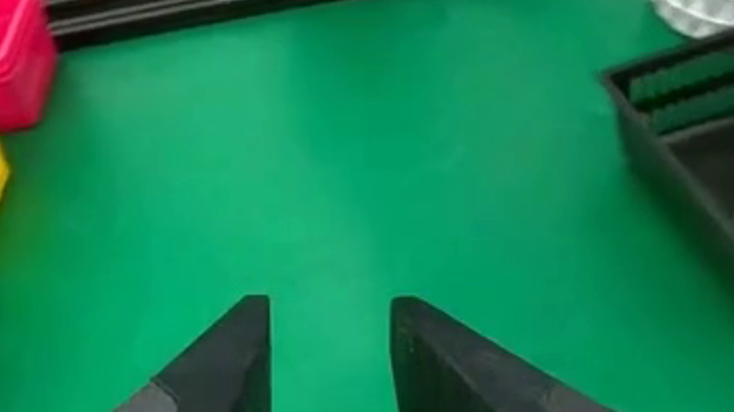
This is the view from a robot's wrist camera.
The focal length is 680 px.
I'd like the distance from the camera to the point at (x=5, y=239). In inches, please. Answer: 16.9 in
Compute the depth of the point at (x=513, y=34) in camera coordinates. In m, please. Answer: 0.487 m
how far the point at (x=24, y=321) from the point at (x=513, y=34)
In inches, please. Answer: 14.7 in
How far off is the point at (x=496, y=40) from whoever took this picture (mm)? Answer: 486 mm
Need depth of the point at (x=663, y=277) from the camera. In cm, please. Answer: 34.9 cm
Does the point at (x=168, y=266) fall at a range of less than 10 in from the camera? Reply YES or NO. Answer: NO
